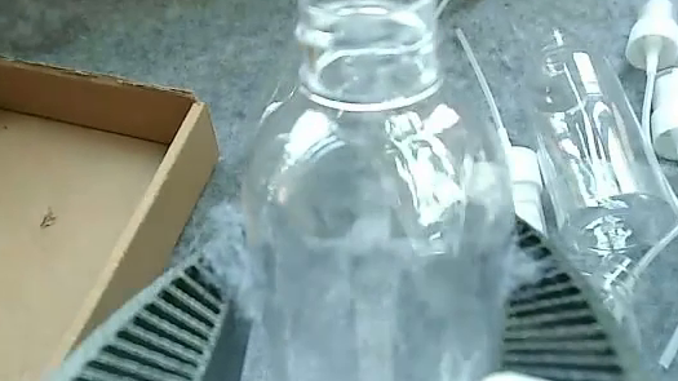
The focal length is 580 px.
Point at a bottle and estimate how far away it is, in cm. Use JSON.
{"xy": [614, 213], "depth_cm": 25.3}
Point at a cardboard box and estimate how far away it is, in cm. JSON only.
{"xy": [39, 187], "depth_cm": 29.6}
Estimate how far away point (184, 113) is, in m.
0.275
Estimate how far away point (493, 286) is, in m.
0.106
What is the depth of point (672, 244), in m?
0.241
